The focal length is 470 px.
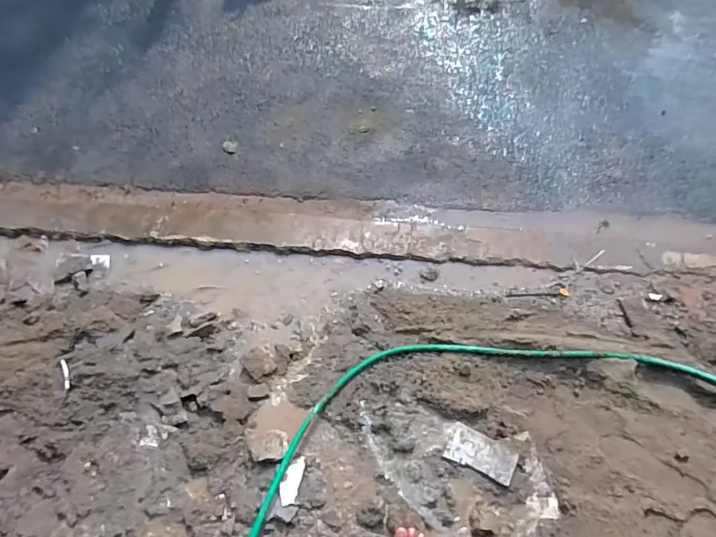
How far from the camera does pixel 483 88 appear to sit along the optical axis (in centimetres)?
218.7

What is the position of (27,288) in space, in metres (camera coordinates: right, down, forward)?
(-1.188, 0.071, 1.689)

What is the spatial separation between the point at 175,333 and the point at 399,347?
2.410ft

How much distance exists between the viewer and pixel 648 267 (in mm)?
1716

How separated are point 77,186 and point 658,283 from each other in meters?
2.272

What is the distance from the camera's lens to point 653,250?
1748 millimetres

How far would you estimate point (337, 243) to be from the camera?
1.774 m

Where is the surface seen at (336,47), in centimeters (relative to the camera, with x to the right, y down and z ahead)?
(-10.7, -110.3, 234.6)

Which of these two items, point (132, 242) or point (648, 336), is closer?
point (648, 336)

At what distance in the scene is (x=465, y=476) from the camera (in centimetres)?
131.6

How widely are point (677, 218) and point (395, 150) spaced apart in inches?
44.48

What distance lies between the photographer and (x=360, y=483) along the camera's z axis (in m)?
1.319

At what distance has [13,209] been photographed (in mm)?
1856

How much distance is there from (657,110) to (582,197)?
24.23 inches

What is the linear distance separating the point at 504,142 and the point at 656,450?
127.3cm

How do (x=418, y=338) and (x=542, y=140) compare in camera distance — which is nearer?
(x=418, y=338)

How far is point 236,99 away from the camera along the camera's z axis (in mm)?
2185

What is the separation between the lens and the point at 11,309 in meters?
1.622

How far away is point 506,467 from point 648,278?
911 mm

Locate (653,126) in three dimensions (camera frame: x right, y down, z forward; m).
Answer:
(1.268, -0.608, 2.021)

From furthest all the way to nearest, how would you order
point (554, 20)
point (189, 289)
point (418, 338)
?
point (554, 20)
point (189, 289)
point (418, 338)

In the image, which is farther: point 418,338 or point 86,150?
point 86,150

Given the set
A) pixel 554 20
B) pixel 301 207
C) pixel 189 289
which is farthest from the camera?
pixel 554 20
